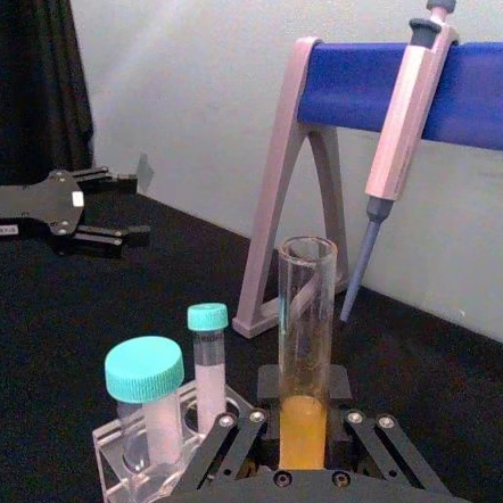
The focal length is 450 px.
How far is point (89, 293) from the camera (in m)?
0.504
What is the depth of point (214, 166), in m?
0.706
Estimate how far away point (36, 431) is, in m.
0.313
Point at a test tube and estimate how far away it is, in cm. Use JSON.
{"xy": [301, 324], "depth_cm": 12.6}
